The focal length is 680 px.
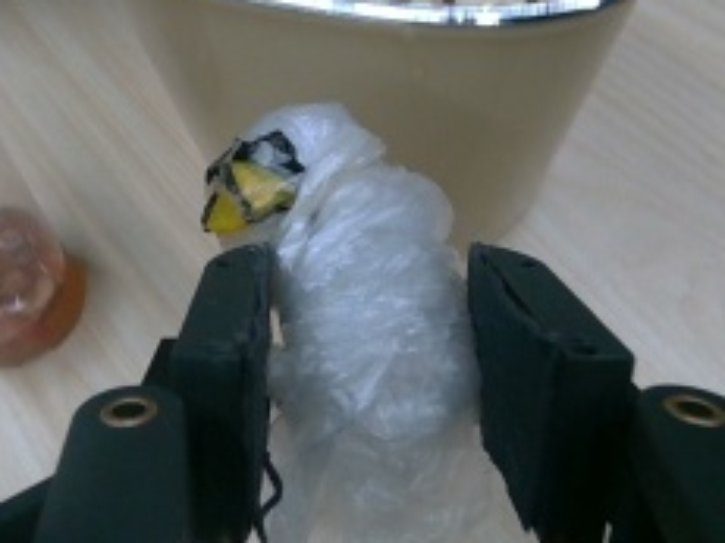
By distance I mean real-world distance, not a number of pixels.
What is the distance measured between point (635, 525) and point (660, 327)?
0.592 ft

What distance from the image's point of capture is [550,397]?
0.08 metres

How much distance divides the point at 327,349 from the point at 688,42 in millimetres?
265

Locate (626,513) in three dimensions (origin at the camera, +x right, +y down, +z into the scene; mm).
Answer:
(28, 26, 75)

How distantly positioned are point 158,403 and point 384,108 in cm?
11.8

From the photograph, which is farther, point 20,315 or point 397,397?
point 20,315

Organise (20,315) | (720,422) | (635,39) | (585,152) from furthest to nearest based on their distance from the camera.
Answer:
(635,39) → (585,152) → (20,315) → (720,422)

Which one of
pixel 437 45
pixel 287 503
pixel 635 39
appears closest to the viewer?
pixel 287 503

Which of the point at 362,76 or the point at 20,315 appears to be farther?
the point at 20,315

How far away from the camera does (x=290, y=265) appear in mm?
106

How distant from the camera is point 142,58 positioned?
29.3 centimetres

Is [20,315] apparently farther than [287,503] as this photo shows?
Yes

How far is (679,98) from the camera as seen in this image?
281 millimetres

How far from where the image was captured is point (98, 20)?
0.30 m

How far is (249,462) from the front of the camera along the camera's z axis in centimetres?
7.6

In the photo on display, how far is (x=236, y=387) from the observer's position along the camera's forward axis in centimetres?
7.4

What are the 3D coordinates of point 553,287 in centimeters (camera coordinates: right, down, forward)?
(2.4, 0.2, 9.0)

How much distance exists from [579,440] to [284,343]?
43 mm

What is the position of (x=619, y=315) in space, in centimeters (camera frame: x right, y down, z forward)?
(8.7, 1.5, 24.0)

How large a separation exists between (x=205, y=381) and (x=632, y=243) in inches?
8.38

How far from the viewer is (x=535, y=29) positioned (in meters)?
0.15

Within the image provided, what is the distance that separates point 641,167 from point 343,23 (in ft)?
0.53

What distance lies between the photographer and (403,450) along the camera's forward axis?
0.09m
